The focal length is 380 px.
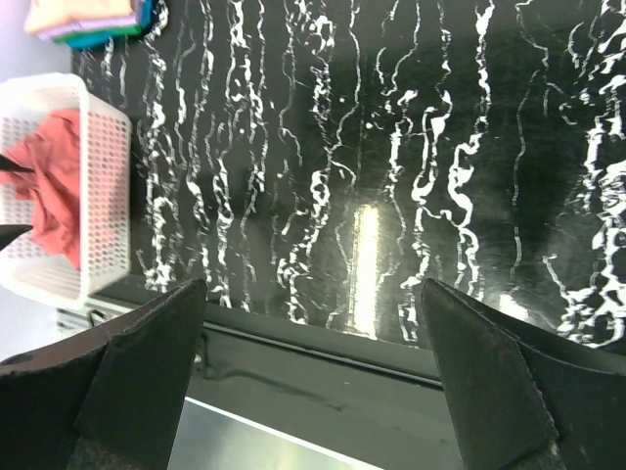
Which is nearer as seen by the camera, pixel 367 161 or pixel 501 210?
pixel 501 210

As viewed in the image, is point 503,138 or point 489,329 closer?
point 489,329

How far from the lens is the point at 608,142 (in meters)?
0.35

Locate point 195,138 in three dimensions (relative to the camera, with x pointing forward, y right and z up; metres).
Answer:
(0.581, -0.185, 0.153)

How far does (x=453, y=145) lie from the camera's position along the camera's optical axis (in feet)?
1.35

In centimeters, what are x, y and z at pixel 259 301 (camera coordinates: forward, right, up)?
(54.5, -8.1, -8.8)

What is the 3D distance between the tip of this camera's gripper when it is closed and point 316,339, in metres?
0.38

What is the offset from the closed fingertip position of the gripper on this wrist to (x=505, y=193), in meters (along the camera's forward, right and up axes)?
(0.243, 0.195, 0.066)

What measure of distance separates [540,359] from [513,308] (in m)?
0.36

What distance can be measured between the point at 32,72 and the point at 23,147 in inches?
6.64

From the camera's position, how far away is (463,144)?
40.7 cm

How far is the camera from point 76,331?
2.502 ft

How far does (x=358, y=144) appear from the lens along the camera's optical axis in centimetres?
46.1

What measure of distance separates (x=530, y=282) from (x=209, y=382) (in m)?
0.47

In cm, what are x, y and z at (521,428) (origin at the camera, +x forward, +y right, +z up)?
(8.0, 4.3, -4.0)

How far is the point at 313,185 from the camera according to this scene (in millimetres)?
494

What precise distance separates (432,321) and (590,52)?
0.36 meters

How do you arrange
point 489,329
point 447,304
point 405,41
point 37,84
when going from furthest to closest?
point 37,84 > point 405,41 > point 447,304 > point 489,329

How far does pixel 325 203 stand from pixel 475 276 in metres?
0.20

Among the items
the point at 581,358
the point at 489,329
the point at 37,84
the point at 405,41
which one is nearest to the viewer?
the point at 581,358

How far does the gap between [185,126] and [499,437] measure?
1.964 feet

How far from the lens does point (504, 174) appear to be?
1.283ft

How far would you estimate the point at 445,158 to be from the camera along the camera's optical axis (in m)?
0.42

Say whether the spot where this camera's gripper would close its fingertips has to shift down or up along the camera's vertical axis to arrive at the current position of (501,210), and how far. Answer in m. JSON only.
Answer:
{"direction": "up", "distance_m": 0.050}

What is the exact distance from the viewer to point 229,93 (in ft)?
1.79

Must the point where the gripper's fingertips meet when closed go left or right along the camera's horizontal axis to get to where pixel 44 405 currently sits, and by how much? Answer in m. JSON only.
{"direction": "left", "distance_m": 0.043}
